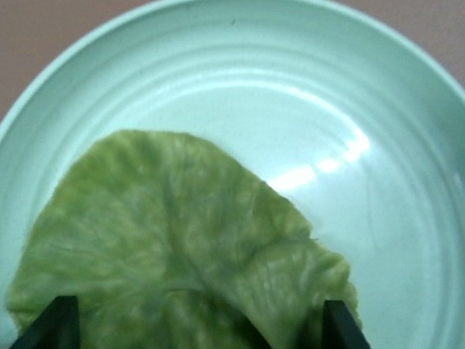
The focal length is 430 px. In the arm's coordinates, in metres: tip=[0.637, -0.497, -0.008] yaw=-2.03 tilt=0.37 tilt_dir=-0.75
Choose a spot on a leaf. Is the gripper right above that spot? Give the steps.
Leaf: pixel (191, 277)
Going straight down, the gripper lands at: (200, 321)
Error right in the picture ~ -0.004 m
Error up in the picture ~ 0.017 m
Picture right, in the arm's axes = (cos(yaw), sin(yaw)) = (cos(-2.03), sin(-2.03)) = (-0.443, -0.896)
Picture up, in the arm's axes = (-sin(yaw), cos(yaw)) = (0.896, -0.443)
Move = error right * picture right + error up * picture up = -0.004 * (-0.443, -0.896) + 0.017 * (0.896, -0.443) = (0.017, -0.004) m
Goal = tip + move = (0.637, -0.497) + (0.017, -0.004) = (0.654, -0.501) m
Length of the move = sqrt(0.017**2 + (-0.004)**2) = 0.017 m
Lined up (within 0.02 m)? 0.017 < 0.02, so yes
